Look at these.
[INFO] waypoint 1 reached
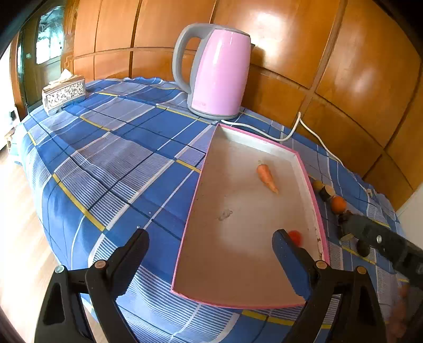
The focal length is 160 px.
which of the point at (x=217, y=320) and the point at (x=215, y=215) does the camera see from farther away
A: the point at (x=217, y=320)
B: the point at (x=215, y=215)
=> B: the point at (x=215, y=215)
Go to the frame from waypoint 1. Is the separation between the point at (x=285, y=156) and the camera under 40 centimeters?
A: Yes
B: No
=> A: Yes
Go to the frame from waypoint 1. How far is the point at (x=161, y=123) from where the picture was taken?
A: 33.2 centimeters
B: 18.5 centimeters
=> A: 33.2 centimeters
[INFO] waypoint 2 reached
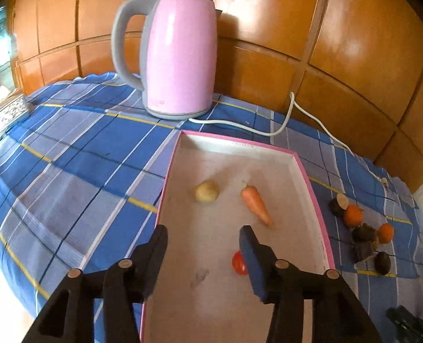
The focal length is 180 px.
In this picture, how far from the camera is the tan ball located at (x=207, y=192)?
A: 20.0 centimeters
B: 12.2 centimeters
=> A: 20.0 centimeters
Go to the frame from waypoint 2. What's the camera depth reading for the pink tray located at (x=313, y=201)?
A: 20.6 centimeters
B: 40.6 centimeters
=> A: 20.6 centimeters
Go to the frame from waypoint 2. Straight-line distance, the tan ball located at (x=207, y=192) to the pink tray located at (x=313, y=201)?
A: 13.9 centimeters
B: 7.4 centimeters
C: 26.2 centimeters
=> A: 13.9 centimeters
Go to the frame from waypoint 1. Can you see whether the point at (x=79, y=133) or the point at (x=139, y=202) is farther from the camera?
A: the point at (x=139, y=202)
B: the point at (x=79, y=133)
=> B: the point at (x=79, y=133)
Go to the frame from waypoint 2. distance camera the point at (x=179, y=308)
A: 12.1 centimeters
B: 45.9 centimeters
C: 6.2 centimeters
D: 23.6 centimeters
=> A: 12.1 centimeters
